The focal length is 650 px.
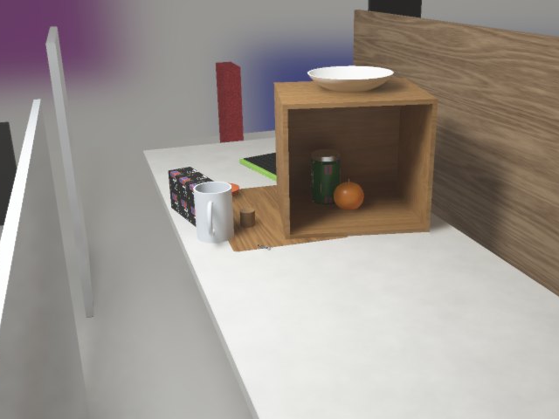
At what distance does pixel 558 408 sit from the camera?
33.16 inches

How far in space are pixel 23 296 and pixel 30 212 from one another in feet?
0.976

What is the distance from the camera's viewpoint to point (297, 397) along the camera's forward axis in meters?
0.879

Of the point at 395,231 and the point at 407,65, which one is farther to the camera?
the point at 407,65

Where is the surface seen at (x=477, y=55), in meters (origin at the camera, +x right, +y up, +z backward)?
(0.468, 0.365, -1.523)

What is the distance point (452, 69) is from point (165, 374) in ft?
5.258

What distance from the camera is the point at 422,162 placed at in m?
1.400

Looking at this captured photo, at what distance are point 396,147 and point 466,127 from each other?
184 mm

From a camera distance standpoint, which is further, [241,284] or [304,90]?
[304,90]

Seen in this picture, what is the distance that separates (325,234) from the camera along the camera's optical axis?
54.69 inches

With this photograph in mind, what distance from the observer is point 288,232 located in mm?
1381

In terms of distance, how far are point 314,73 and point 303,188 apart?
11.84 inches

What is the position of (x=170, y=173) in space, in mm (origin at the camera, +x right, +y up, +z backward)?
(-258, 86, -1536)

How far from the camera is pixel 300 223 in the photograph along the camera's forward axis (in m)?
1.446

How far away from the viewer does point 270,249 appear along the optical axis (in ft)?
4.374

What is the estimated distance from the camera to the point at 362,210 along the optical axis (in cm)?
150.8

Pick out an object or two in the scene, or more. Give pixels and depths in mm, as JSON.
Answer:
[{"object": "bowl", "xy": [350, 74], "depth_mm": 1494}, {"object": "cylinder", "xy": [247, 217], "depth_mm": 1444}, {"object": "mug", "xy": [214, 211], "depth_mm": 1351}, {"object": "jar", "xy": [324, 175], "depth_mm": 1520}]

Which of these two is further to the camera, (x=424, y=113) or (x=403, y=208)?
(x=403, y=208)
